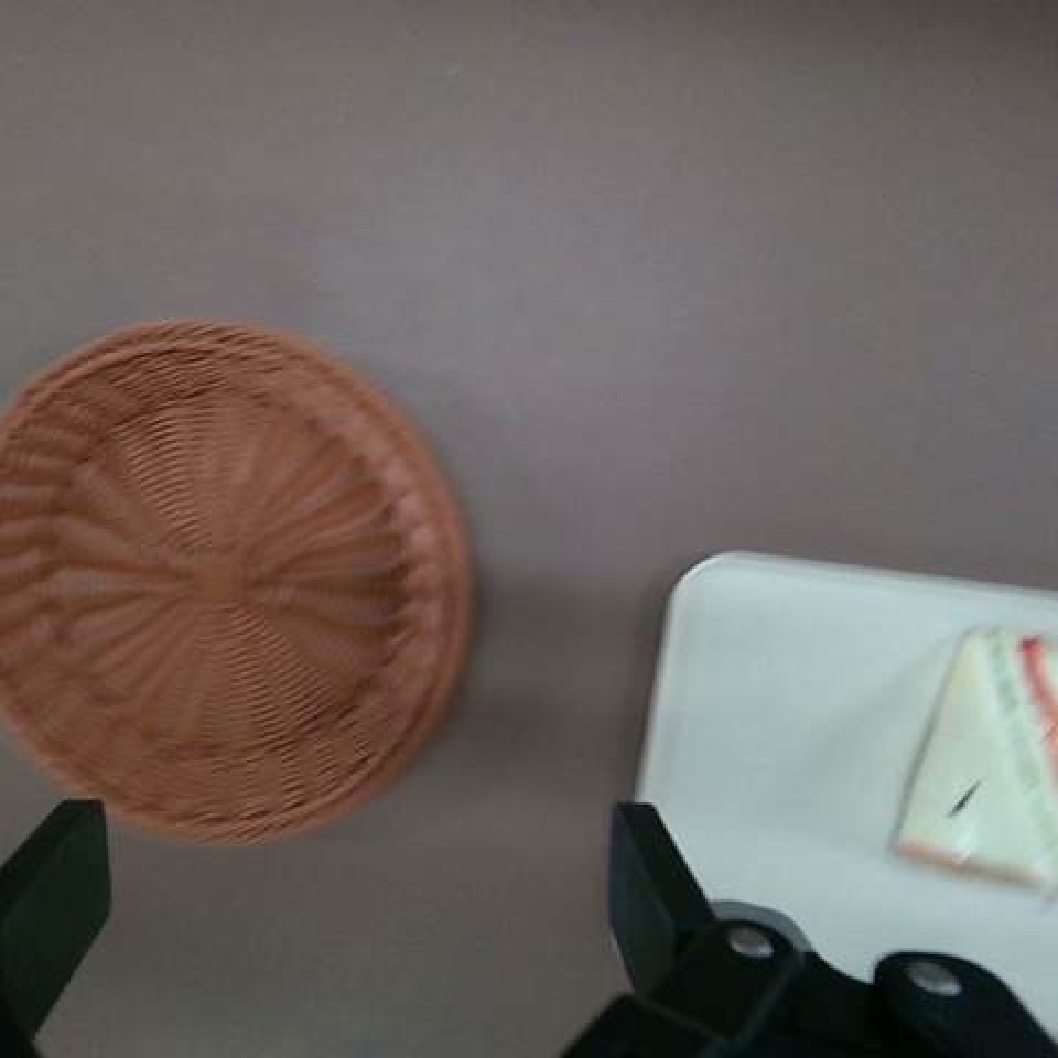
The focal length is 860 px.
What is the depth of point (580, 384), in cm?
49.1
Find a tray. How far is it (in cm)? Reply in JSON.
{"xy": [774, 728], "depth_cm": 50.3}
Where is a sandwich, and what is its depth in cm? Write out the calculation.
Location: (1010, 759)
Opposite edges: (994, 878), (1051, 640)
Apparent size = √((1051 - 994)² + (878 - 640)²) = 245 px
True size ≈ 14.6 cm
Distance = focal length × true size / apparent size = 860 × 14.6 / 245 = 51.2 cm
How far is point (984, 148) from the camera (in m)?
0.458
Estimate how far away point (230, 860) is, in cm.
54.6
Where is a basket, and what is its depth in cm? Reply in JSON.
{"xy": [214, 580], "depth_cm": 51.1}
